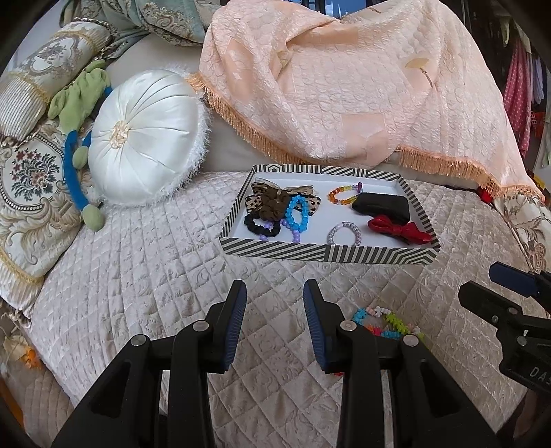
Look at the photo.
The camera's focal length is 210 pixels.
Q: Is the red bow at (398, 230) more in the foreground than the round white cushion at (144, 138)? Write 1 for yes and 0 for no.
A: 1
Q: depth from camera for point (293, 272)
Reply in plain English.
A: The depth of point (293, 272) is 28.6 cm.
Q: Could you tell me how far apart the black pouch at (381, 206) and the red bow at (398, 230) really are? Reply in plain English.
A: The Euclidean distance from the black pouch at (381, 206) to the red bow at (398, 230) measures 5.7 cm.
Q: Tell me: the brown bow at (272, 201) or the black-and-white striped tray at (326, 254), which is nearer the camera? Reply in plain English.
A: Of the two, the brown bow at (272, 201) and the black-and-white striped tray at (326, 254), the one nearest the camera is the black-and-white striped tray.
